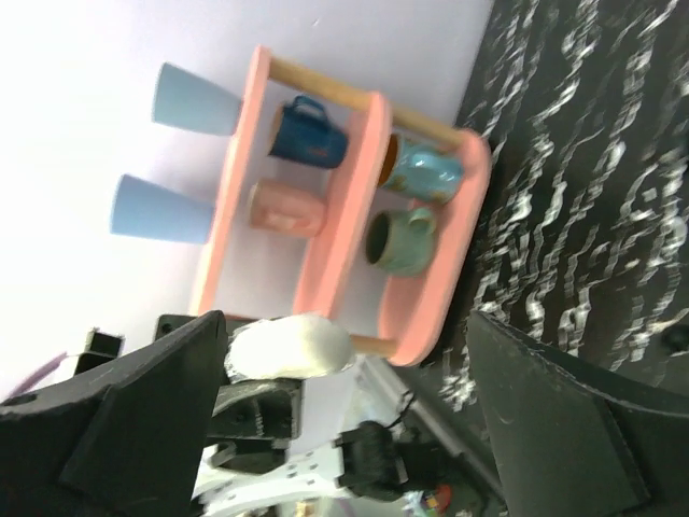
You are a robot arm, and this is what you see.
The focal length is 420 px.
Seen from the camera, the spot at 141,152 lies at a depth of 0.64 m.
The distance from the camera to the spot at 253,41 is 0.66 m.
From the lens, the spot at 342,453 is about 0.53 m away.
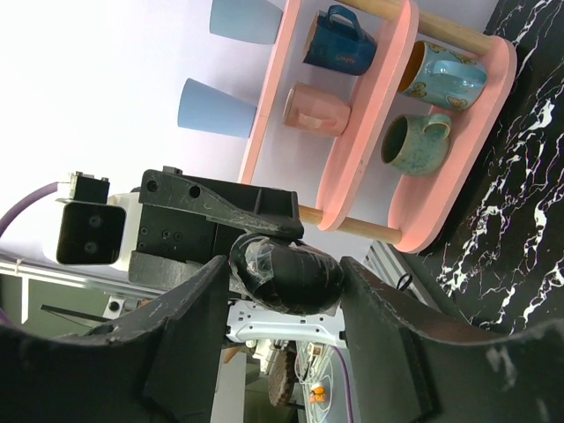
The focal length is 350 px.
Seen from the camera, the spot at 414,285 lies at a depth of 0.64 m.
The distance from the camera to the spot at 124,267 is 0.23 m.
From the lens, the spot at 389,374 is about 0.08 m away.
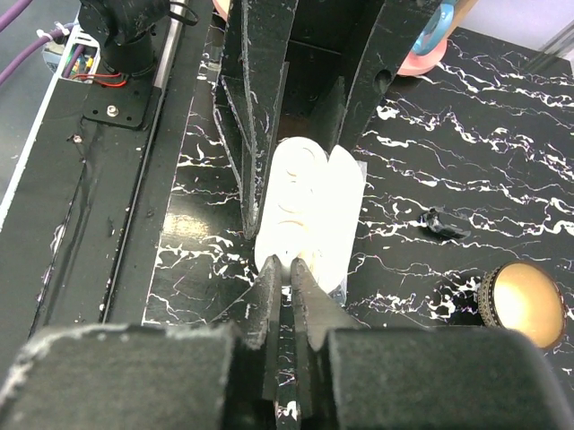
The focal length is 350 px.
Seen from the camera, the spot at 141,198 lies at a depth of 0.42 m.
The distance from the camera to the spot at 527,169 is 0.59 m.
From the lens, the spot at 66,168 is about 0.41 m away.
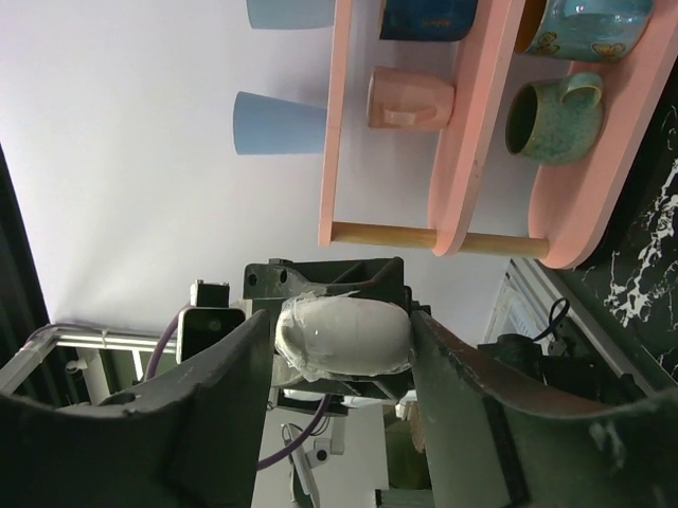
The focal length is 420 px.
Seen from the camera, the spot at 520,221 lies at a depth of 0.74 m.
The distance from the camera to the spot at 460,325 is 0.88 m.
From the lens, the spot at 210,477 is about 0.08 m away.
